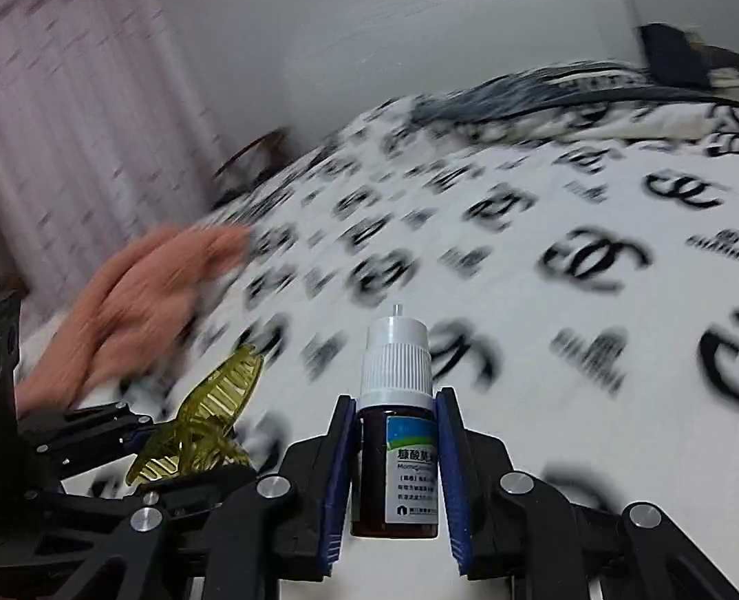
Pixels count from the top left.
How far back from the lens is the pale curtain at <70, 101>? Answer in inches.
59.2 inches

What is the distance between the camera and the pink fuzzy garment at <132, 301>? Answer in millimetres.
528 millimetres

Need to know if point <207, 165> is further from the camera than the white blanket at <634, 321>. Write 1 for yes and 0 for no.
1

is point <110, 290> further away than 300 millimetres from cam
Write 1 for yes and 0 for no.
1

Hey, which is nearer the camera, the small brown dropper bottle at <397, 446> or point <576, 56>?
the small brown dropper bottle at <397, 446>

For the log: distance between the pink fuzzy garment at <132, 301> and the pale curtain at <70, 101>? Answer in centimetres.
177.4 centimetres

